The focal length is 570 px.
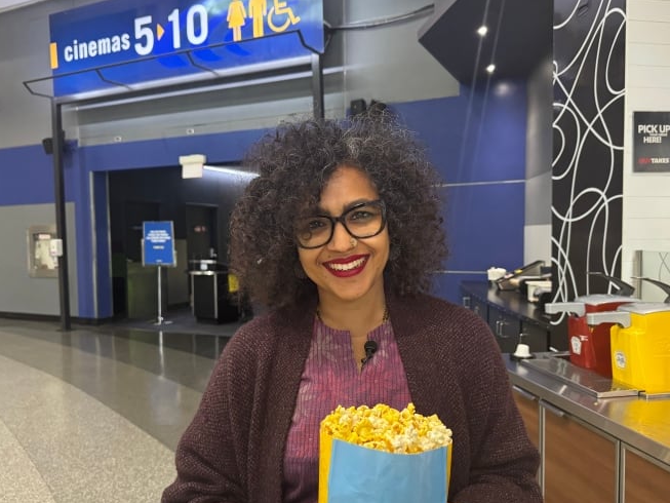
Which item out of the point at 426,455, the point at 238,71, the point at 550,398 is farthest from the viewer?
the point at 238,71

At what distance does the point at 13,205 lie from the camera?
10.1 meters

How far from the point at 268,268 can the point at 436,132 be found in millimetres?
5902

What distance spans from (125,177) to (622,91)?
9.40m

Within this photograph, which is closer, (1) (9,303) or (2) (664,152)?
(2) (664,152)

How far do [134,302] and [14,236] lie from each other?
7.74 feet

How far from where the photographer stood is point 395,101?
7080 mm

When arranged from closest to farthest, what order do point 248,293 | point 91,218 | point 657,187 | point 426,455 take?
point 426,455 → point 248,293 → point 657,187 → point 91,218

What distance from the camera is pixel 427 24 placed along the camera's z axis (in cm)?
515

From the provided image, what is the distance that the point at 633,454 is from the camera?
1599 mm

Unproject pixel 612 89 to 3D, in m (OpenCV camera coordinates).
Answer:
(1.20, -0.70, 2.49)

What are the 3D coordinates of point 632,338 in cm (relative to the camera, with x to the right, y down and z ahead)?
(100, 29, 191)

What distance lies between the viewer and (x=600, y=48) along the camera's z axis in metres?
2.57

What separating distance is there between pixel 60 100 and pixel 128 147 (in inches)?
53.4

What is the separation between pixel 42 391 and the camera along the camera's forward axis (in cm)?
545

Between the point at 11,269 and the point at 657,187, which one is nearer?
the point at 657,187

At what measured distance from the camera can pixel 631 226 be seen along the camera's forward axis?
8.01 ft

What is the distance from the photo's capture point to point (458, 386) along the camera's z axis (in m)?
1.14

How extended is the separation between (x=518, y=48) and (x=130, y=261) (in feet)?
24.8

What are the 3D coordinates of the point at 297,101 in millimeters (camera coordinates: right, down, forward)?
(-521, -2055, 7843)

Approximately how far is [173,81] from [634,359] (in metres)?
7.67

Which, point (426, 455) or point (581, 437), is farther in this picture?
point (581, 437)

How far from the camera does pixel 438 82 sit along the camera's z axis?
6805 mm
